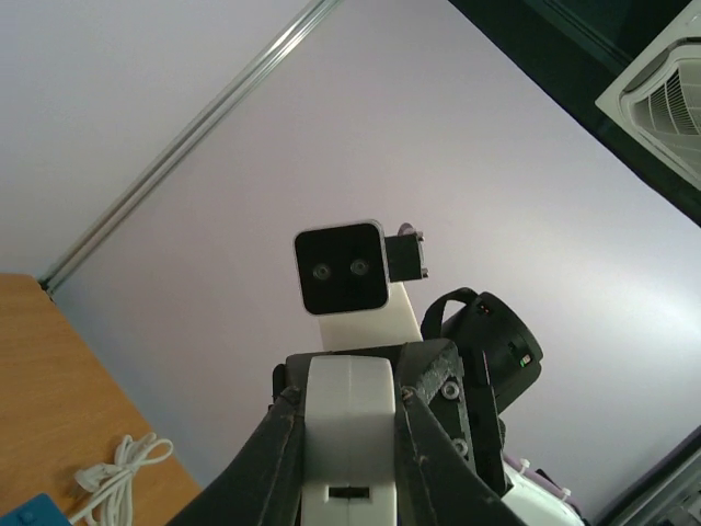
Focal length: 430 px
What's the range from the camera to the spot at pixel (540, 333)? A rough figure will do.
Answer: Approx. 730mm.
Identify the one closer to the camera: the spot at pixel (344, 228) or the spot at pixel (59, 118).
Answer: The spot at pixel (344, 228).
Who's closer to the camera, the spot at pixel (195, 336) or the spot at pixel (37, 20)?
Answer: The spot at pixel (37, 20).
